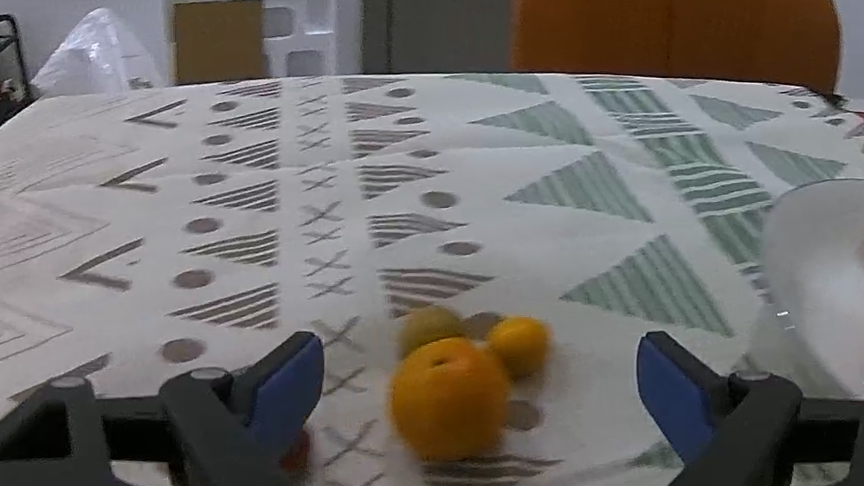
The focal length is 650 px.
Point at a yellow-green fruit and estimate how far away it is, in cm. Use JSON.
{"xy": [428, 324], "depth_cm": 24.2}
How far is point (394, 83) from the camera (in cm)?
47.8
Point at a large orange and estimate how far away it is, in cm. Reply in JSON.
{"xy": [448, 395], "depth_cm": 20.3}
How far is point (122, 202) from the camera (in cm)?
32.3
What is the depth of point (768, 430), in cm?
7.9
